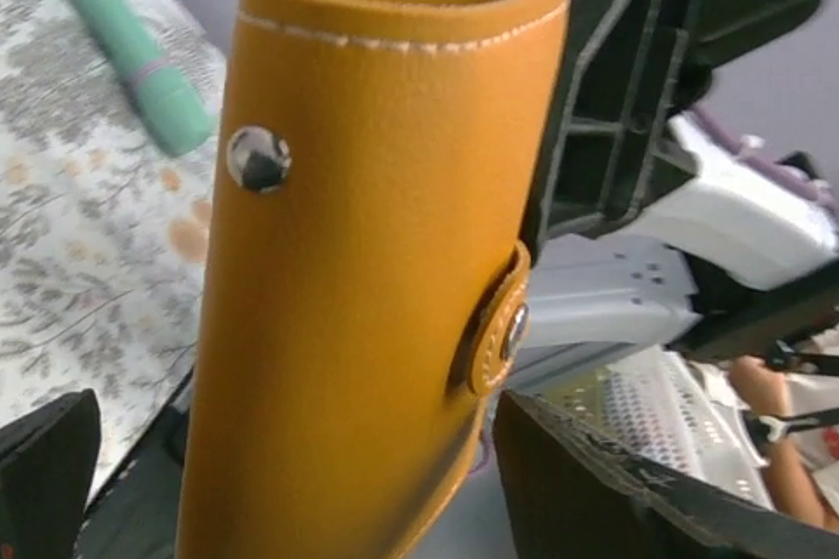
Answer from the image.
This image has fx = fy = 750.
How far into the scene is the card holder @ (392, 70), counting from the camera, in centimeters?
7.2 cm
How far is the small metal stud @ (260, 157) from where the picture was taken, in centimeters?
7.6 cm
Please say whether the card holder lies to the right of the robot's hand.
Yes
How far left or right of the fingertips is the small metal stud @ (260, 157), in centimeters?
0.3 cm left
